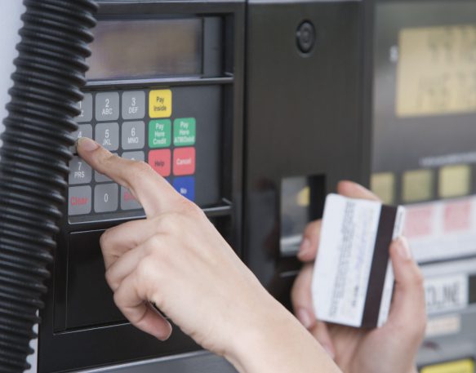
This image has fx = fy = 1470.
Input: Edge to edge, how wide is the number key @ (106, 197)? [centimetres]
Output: 2.0 centimetres
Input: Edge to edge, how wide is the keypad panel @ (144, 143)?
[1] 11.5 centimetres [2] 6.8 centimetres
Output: [1] 11.5 centimetres
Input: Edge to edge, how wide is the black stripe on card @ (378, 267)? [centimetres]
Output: 1.1 centimetres
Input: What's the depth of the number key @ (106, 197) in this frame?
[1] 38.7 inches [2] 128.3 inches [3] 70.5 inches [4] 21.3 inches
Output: [1] 38.7 inches
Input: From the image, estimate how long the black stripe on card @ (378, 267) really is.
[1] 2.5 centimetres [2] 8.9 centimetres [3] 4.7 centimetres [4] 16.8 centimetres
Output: [2] 8.9 centimetres
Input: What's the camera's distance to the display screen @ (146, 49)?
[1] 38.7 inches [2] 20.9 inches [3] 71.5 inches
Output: [1] 38.7 inches
